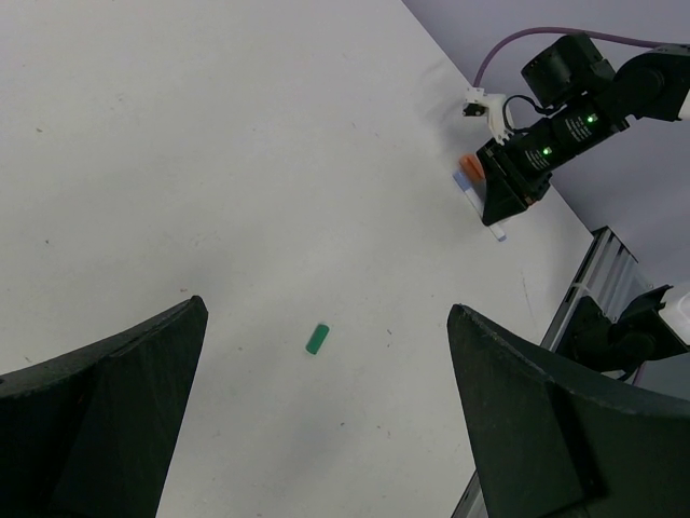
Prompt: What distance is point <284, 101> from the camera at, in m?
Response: The camera is 0.524 metres from point <284, 101>.

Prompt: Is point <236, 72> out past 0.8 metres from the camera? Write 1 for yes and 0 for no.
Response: 0

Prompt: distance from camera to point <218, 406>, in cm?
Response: I'd say 37.3 centimetres.

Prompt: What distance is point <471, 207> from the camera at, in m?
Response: 0.620 metres, roughly.

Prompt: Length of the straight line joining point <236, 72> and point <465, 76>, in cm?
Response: My estimate is 45.7 centimetres.

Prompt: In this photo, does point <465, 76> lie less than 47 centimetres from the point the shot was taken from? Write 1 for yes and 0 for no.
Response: 0

